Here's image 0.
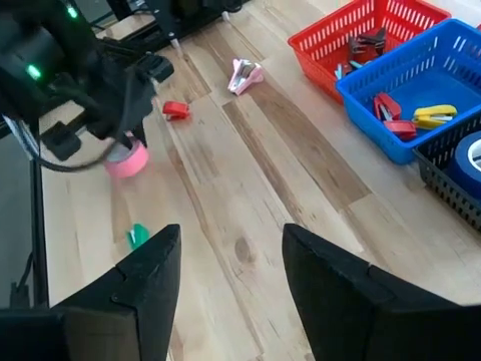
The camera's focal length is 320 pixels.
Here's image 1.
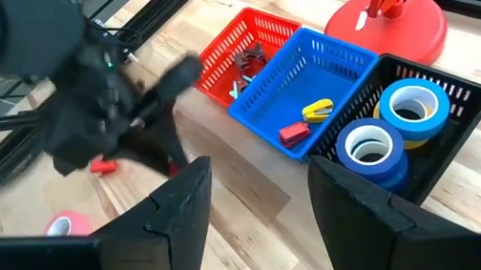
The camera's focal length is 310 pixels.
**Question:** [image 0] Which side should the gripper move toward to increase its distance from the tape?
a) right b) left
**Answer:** a

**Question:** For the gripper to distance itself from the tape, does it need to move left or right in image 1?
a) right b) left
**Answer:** b

